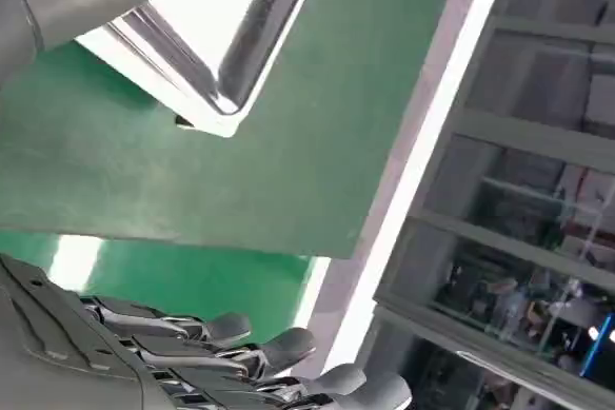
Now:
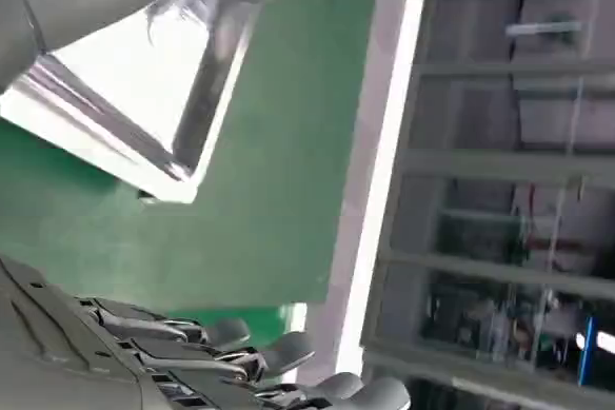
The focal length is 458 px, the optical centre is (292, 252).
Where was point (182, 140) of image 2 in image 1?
[230, 67]
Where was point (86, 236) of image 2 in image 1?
[115, 156]
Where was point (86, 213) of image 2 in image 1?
[118, 131]
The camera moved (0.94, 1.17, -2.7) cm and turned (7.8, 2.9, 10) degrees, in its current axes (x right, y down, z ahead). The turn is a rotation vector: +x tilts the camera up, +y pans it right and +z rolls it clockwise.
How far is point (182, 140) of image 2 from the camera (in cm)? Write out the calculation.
In image 1: (230, 67)
Lens distortion: small
Without the rotation = (230, 67) rotated by (-7.8, -2.9, -10) degrees = (184, 149)
Disparity in y = 149 − 140 = 9 px, too small to triangulate
Estimated depth ≈ 27.6 cm
